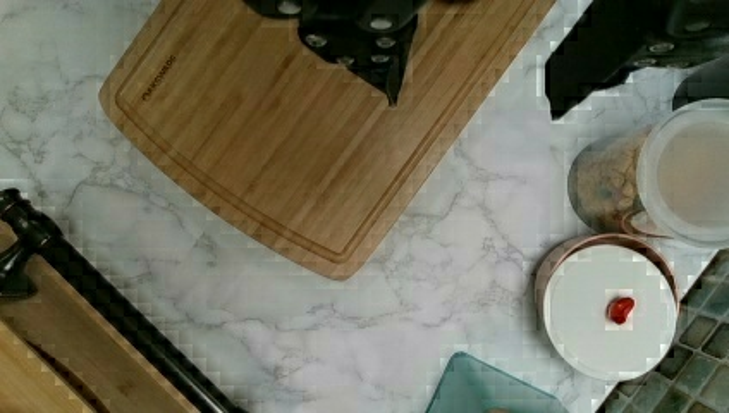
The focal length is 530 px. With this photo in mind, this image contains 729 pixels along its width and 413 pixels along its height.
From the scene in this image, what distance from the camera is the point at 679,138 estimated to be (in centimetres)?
37.1

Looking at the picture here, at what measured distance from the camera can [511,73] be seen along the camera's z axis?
1.662 feet

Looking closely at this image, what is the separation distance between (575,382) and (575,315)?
0.293 feet

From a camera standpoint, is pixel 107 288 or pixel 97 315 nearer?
pixel 107 288

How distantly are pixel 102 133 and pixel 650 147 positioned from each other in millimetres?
472

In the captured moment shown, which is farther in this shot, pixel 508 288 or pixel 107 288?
pixel 508 288

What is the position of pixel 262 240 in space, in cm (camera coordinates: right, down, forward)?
(-10.1, 3.6, 48.8)

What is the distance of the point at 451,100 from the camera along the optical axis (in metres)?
0.488

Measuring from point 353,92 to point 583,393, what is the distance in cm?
35.8

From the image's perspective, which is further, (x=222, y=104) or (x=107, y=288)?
(x=222, y=104)

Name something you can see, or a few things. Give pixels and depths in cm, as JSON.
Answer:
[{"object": "handle", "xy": [110, 310], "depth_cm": 41.6}]

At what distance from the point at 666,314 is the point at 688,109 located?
0.187 m

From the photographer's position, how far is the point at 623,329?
459mm

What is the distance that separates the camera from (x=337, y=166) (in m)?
0.487

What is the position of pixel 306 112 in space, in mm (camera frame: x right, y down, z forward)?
(-60, -81, 487)

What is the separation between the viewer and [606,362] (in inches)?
18.09

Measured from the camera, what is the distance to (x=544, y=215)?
0.505 metres

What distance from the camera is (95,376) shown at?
0.420 metres
